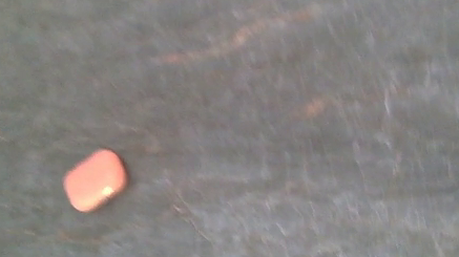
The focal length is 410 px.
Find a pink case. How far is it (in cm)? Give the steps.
Pixel: (96, 180)
Edges: (68, 199), (123, 161)
Apparent size = sqrt((123 - 68)^2 + (199 - 161)^2) = 67 px
Physical size: about 6.2 cm
Distance = focal length * physical size / apparent size = 410 * 6.2 / 67 = 37.9 cm
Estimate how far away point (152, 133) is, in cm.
40.5
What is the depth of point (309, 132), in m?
0.353
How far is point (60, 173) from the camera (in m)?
0.426
